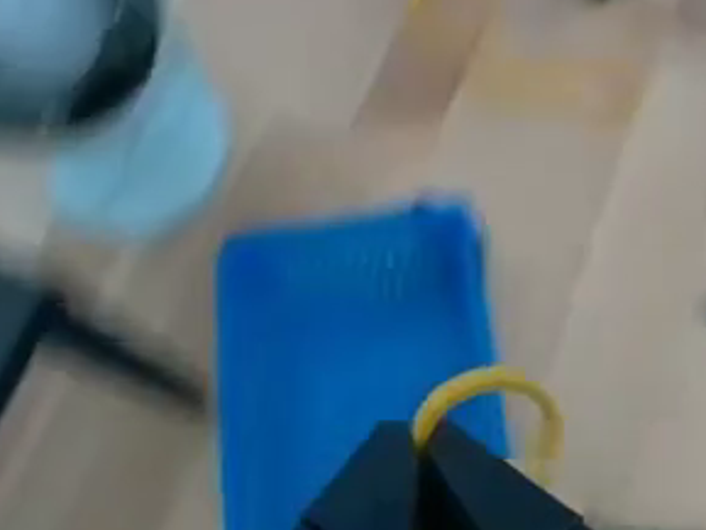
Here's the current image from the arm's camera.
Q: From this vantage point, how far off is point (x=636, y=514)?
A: 33.3 cm
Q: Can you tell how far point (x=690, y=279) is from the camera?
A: 37.3 cm
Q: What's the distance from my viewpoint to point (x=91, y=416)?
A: 39.4 cm
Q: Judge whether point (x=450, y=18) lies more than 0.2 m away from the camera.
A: yes
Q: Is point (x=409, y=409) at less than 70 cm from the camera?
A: yes
